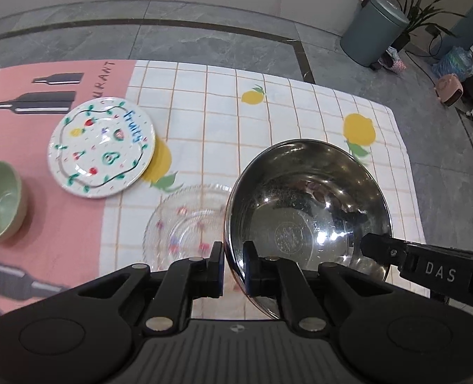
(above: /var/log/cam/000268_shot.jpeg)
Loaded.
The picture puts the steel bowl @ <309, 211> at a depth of 20.3 cm.
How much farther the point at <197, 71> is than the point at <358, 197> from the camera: 19.7 cm.
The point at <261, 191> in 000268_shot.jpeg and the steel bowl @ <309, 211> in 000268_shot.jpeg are 4.6 cm apart.
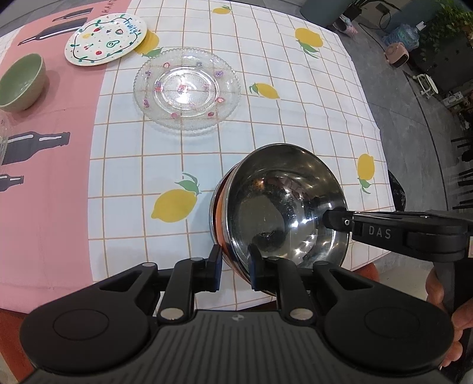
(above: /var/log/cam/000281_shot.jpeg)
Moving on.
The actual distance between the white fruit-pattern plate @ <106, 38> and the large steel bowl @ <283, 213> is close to 38.9 cm.
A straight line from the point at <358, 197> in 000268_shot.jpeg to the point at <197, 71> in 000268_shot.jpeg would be 32.5 cm long.
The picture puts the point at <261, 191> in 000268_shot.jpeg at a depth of 19.0 cm.
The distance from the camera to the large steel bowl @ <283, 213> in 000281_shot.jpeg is 20.8 cm.
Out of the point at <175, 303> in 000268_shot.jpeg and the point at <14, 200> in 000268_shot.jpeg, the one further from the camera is the point at <14, 200> in 000268_shot.jpeg.
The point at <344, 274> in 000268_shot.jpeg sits 9.0 cm from the camera.
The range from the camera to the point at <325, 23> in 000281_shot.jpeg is 105.9 cm.
